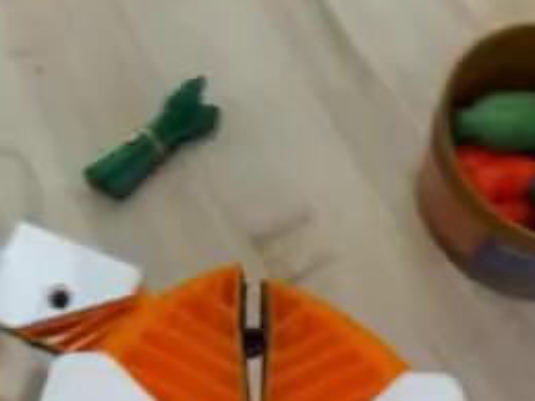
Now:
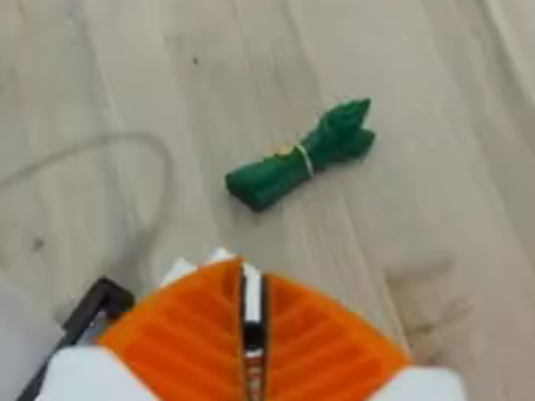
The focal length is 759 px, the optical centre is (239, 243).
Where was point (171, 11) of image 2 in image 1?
[9, 27]
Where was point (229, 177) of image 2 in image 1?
[86, 172]
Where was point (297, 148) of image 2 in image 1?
[143, 133]
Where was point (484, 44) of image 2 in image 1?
[311, 8]
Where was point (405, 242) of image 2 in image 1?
[263, 203]
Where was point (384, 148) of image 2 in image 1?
[231, 120]
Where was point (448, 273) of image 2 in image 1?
[307, 224]
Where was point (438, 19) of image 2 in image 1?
out of view
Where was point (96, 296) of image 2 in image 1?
out of view
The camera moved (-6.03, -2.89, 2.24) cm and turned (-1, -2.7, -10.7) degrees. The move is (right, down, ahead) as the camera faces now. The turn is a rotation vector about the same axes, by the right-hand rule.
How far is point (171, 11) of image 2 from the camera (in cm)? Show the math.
Match in image 1: (9, 27)
Lens distortion: small
Without the rotation = (9, 27) rotated by (1, 2.7, 10.7) degrees = (91, -20)
Shift in x = 91 - 171 = -80 px
Pixels from centre = 91 - 239 = -148 px
Depth = (focal length * move right - pixels from centre * move ahead) / shift = (759 * (-6.03) - (-148) * 2.24) / (-80) = (-4576.77 - (-331.52)) / (-80) = -4245.25 / (-80) = 53.1 cm
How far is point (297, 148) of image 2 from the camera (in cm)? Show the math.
Match in image 1: (143, 133)
Lens distortion: small
Without the rotation = (143, 133) rotated by (1, 2.7, 10.7) degrees = (202, 107)
Shift in x = 202 - 297 = -95 px
Pixels from centre = 202 - 239 = -37 px
Depth = (focal length * move right - pixels from centre * move ahead) / shift = (759 * (-6.03) - (-37) * 2.24) / (-95) = (-4576.77 - (-82.88)) / (-95) = -4493.89 / (-95) = 47.3 cm
